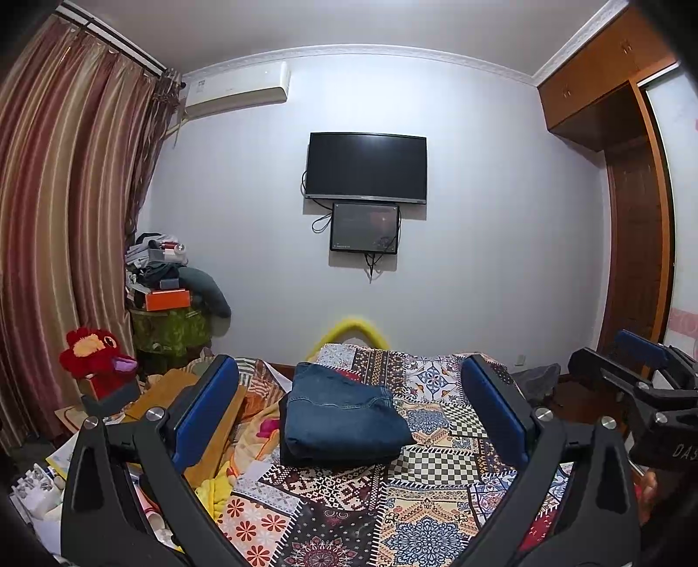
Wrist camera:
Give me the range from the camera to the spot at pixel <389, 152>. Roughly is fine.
That's 146 centimetres.
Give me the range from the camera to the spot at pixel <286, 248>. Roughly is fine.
That's 163 centimetres.
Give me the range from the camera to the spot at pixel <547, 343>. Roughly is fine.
That's 161 centimetres.
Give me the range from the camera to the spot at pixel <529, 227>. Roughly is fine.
That's 152 centimetres.
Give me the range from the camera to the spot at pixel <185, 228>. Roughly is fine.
That's 164 centimetres.
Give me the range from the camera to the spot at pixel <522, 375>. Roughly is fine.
That's 144 centimetres.
